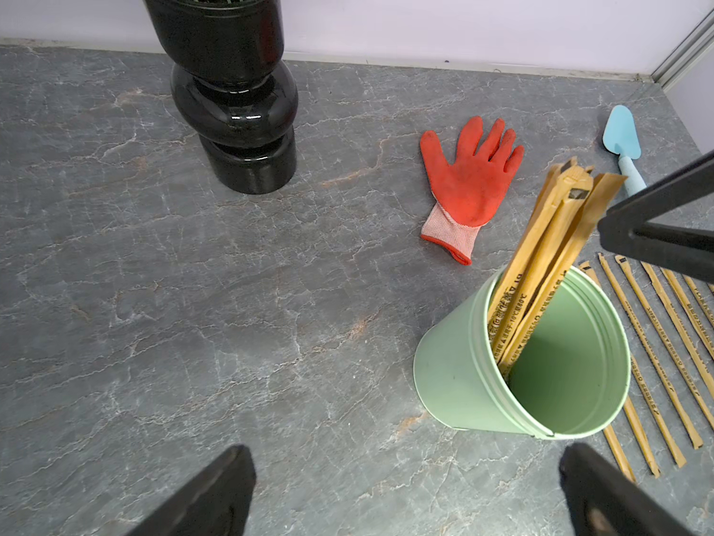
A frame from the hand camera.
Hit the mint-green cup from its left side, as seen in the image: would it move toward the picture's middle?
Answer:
no
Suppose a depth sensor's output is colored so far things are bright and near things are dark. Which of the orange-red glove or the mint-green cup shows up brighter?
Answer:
the orange-red glove
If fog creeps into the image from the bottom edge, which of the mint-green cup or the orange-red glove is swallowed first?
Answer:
the mint-green cup
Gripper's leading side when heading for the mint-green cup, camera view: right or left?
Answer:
right
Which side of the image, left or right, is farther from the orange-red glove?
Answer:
left
